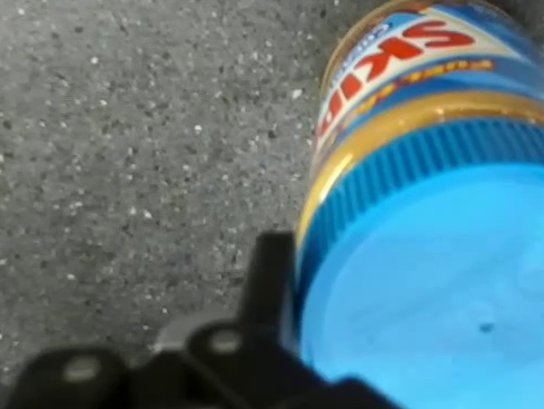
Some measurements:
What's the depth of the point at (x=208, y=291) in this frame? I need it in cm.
30.8 cm

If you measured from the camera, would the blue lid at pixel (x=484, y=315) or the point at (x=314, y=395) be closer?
the point at (x=314, y=395)

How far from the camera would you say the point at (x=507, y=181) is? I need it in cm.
13.5 cm

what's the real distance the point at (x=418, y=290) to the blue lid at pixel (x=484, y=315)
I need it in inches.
0.5 in

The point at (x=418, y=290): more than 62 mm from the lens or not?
yes

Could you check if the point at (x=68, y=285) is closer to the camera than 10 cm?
no

